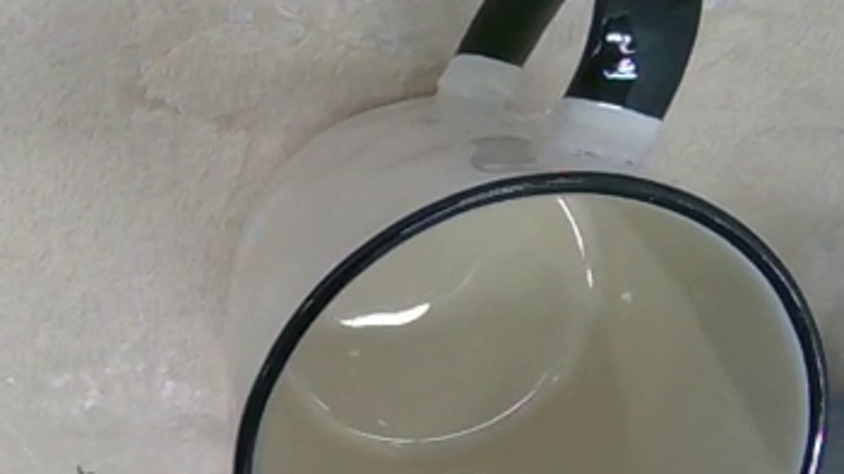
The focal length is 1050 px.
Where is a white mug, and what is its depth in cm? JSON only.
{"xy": [520, 323], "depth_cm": 23.7}
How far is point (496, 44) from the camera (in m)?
0.19
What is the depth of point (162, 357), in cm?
23.3
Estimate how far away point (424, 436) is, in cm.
24.7
